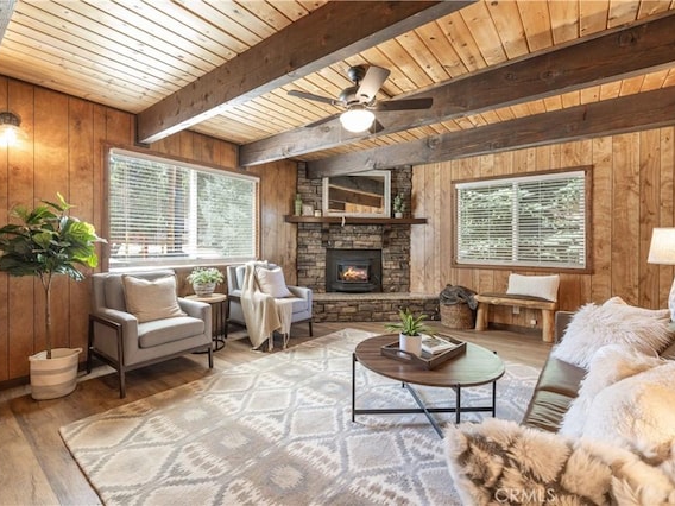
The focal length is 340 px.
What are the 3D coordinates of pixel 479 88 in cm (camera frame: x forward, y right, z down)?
(275, 114, -133)

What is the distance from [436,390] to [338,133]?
2697mm

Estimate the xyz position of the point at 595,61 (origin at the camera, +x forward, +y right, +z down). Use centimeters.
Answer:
(230, 172, -128)

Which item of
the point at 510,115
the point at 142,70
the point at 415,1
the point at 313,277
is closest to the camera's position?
the point at 415,1

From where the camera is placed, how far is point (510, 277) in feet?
15.8

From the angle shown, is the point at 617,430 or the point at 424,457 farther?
the point at 424,457

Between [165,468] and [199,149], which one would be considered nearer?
[165,468]

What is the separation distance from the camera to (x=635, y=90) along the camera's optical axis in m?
3.07

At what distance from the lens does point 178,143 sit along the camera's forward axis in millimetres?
3954

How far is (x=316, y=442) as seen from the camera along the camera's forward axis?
6.79ft

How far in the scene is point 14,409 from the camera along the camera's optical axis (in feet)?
7.81

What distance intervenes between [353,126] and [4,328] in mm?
3316

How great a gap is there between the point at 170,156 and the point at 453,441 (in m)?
4.10

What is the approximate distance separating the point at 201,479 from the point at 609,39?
3.60m

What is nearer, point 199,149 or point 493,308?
point 199,149

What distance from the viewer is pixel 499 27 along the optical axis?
216 centimetres

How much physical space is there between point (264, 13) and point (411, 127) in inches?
65.2

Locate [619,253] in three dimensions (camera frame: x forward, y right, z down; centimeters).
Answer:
(424, 345, 1)

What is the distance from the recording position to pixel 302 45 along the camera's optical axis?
2.02 m

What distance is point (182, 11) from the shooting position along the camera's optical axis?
6.36 ft

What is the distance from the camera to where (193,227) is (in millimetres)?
4172

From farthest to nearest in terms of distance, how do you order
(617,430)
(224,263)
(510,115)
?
(224,263) > (510,115) > (617,430)

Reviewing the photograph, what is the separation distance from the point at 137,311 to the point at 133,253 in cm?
86
